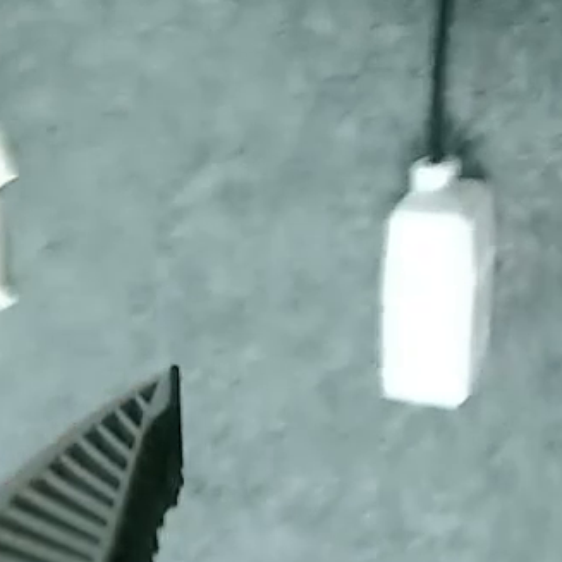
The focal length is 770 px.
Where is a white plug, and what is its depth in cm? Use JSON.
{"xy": [440, 232], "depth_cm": 17.6}
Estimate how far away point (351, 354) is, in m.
0.23
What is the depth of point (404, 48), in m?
0.19
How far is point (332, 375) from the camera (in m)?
0.24
